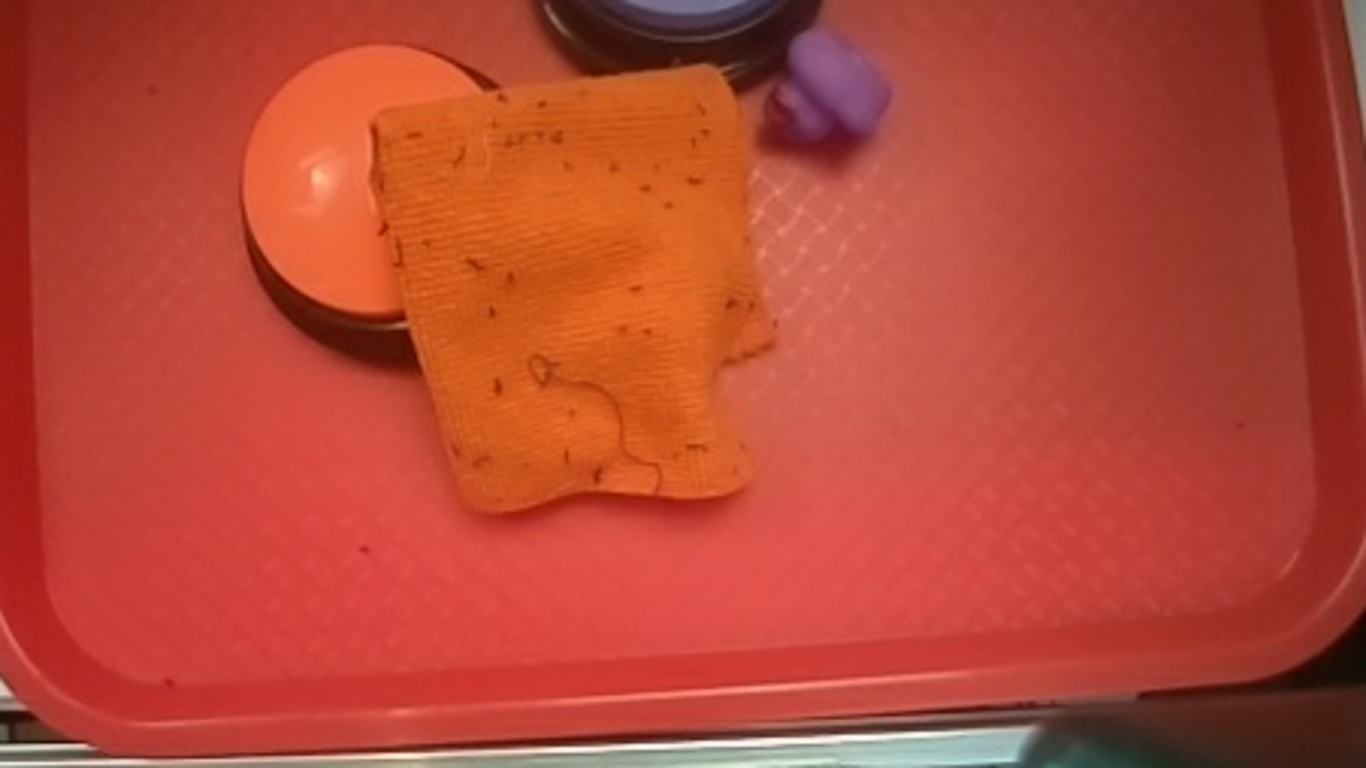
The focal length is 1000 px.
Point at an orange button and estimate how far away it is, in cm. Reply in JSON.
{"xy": [321, 167], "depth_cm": 25.1}
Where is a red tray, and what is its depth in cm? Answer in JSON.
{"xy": [1083, 470], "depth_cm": 28.8}
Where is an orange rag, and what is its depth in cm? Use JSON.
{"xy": [581, 288], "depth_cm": 24.3}
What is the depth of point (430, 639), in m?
0.280
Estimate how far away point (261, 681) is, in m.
0.278
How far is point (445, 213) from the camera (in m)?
0.222
